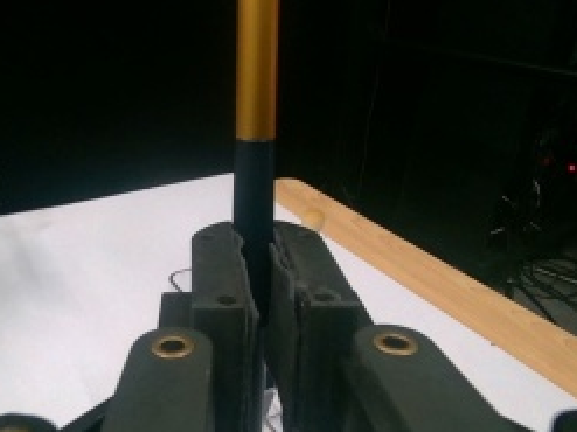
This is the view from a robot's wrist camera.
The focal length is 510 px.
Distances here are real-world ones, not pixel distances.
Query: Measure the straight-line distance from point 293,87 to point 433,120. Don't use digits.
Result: fifty centimetres
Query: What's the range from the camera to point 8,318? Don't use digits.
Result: thirty-nine centimetres
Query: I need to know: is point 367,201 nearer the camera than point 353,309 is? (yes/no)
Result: no
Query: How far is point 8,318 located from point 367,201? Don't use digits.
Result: one hundred forty-six centimetres
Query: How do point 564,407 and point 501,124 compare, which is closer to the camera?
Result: point 564,407
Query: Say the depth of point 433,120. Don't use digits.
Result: one hundred sixty-nine centimetres
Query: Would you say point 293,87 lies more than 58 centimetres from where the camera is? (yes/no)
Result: yes
